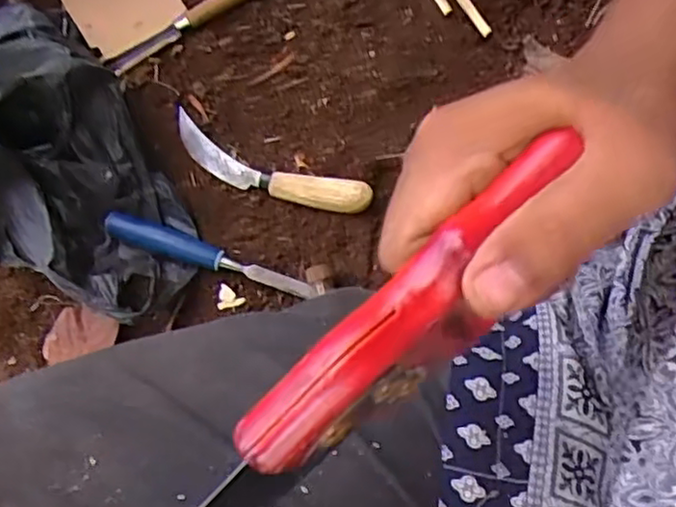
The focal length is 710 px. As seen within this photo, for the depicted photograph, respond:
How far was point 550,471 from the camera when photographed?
0.32 meters

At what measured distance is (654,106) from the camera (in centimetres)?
22.4

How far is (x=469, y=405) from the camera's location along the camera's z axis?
0.34 metres

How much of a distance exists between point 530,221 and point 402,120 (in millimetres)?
465

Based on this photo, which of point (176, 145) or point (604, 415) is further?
point (176, 145)

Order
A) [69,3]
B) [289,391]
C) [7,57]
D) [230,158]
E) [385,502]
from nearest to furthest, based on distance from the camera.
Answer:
[289,391]
[385,502]
[7,57]
[230,158]
[69,3]

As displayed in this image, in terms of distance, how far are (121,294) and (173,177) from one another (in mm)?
117

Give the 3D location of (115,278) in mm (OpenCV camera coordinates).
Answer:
(-194, 21, 615)

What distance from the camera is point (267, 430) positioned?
199mm

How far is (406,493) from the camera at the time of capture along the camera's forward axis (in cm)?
32.2

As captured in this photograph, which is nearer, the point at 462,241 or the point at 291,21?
the point at 462,241

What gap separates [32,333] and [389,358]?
1.780ft

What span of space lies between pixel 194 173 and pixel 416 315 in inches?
19.76

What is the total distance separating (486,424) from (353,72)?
0.43 m

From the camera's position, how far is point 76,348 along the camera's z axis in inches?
24.98

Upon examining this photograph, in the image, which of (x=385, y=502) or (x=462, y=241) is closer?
(x=462, y=241)

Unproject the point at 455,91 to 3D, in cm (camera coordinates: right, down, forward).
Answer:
(10.9, -15.1, 65.9)

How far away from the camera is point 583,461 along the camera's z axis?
320mm

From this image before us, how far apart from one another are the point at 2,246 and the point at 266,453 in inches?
19.99

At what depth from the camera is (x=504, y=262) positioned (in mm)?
199

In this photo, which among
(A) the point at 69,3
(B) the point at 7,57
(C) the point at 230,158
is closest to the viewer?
(B) the point at 7,57

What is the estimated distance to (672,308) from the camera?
27.5 cm

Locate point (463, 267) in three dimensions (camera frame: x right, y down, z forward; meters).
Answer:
(0.037, 0.004, 0.209)
